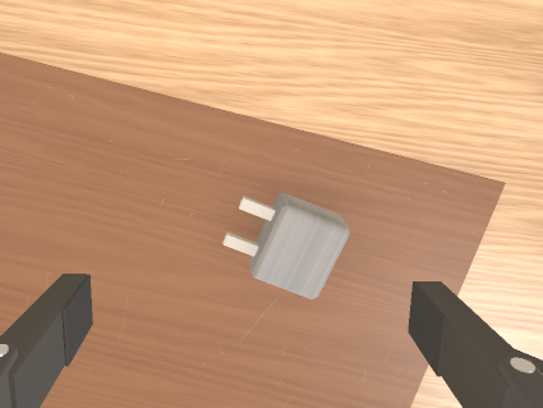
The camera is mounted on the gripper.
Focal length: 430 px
The Euclidean distance from the charger located at (293,243) to the spot at pixel (249,119) measures 2.7 in.
The image puts the charger located at (293,243) at a depth of 8.9 in.
The camera sees the spot at pixel (249,119) at a depth of 8.9 in.
Looking through the camera, the spot at pixel (345,173) is about 9.6 in away.
